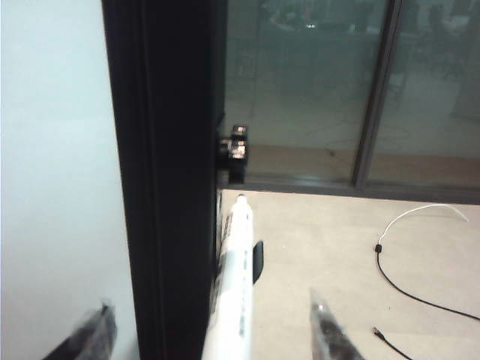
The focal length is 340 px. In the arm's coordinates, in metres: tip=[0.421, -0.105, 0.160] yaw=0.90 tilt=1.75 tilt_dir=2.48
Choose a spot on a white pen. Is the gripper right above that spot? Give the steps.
White pen: at (236, 293)
Where the gripper would land: (210, 349)
Offset right in the picture ≈ 0.006 m
Offset up in the picture ≈ 0.024 m
Picture right, in the arm's axes = (cos(yaw), sin(yaw)) = (cos(0.90), sin(0.90)) = (0.622, 0.783)
Picture up, in the arm's axes = (-sin(yaw), cos(yaw)) = (-0.783, 0.622)
Move = offset right × picture right + offset up × picture up = 0.006 × (0.622, 0.783) + 0.024 × (-0.783, 0.622) = (-0.015, 0.020) m
Target = tip + move = (0.421, -0.105) + (-0.015, 0.020) = (0.406, -0.085) m
Distance to move = √((-0.015)² + 0.020²) = 0.025 m
Lined up (within 0.02 m)? 0.025 ≥ 0.02, so no
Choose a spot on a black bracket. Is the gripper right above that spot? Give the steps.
Black bracket: at (236, 154)
Where the gripper would land: (210, 349)
Offset right in the picture ≈ 0.003 m
Offset up in the picture ≈ 0.039 m
Picture right, in the arm's axes = (cos(yaw), sin(yaw)) = (cos(0.90), sin(0.90)) = (0.622, 0.783)
Picture up, in the arm's axes = (-sin(yaw), cos(yaw)) = (-0.783, 0.622)
Move = offset right × picture right + offset up × picture up = 0.003 × (0.622, 0.783) + 0.039 × (-0.783, 0.622) = (-0.029, 0.027) m
Target = tip + move = (0.421, -0.105) + (-0.029, 0.027) = (0.392, -0.078) m
Distance to move = √((-0.029)² + 0.027²) = 0.040 m
Lined up (within 0.02 m)? 0.040 ≥ 0.02, so no
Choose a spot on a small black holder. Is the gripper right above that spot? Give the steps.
Small black holder: at (256, 261)
Where the gripper would land: (210, 349)
Offset right in the picture ≈ 0.014 m
Offset up in the picture ≈ 0.051 m
Picture right, in the arm's axes = (cos(yaw), sin(yaw)) = (cos(0.90), sin(0.90)) = (0.622, 0.783)
Picture up, in the arm's axes = (-sin(yaw), cos(yaw)) = (-0.783, 0.622)
Move = offset right × picture right + offset up × picture up = 0.014 × (0.622, 0.783) + 0.051 × (-0.783, 0.622) = (-0.031, 0.043) m
Target = tip + move = (0.421, -0.105) + (-0.031, 0.043) = (0.390, -0.062) m
Distance to move = √((-0.031)² + 0.043²) = 0.053 m
Lined up (within 0.02 m)? 0.053 ≥ 0.02, so no
